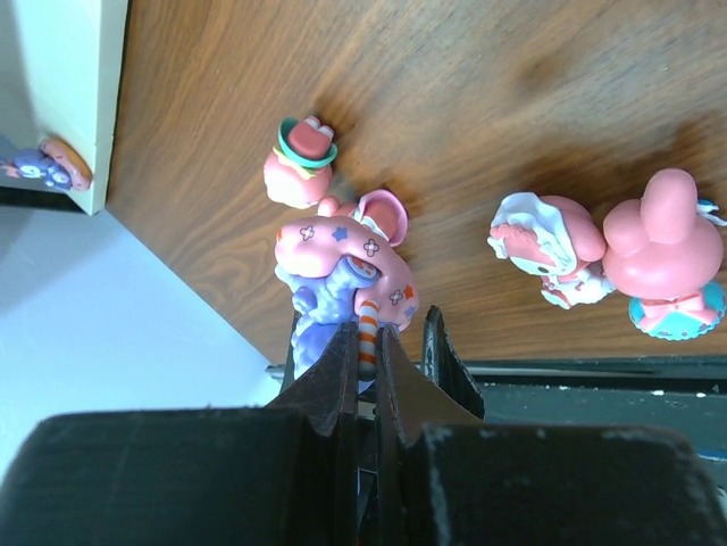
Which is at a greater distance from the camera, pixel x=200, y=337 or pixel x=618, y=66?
Pixel x=200, y=337
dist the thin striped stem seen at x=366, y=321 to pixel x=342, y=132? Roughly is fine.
About 7 inches
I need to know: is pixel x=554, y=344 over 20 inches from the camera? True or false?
False
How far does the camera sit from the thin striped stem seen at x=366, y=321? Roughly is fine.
About 6 inches
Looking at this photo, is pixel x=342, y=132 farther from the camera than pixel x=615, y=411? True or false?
False
